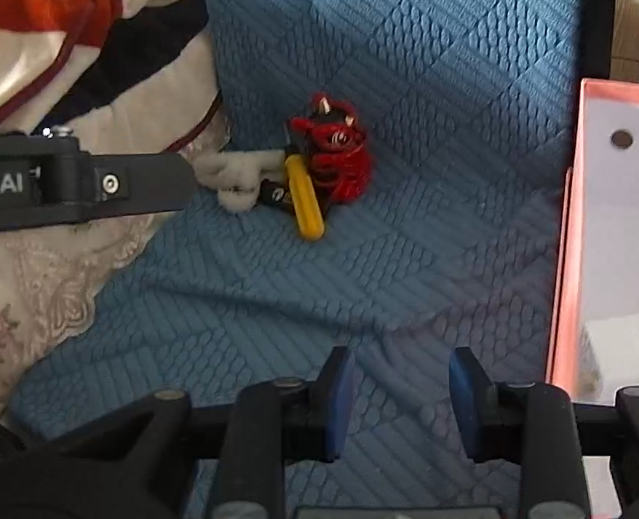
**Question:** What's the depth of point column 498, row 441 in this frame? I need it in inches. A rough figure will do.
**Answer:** Around 3 inches.

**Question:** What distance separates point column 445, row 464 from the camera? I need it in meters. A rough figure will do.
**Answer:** It's about 0.29 meters away.

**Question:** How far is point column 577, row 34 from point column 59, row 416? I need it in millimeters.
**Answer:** They're about 483 millimeters apart.

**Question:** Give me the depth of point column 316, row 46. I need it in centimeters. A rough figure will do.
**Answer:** Roughly 48 centimeters from the viewpoint.

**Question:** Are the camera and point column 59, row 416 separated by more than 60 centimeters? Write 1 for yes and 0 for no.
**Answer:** 0

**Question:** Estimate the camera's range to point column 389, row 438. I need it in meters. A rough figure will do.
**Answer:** I'd say 0.31 meters.

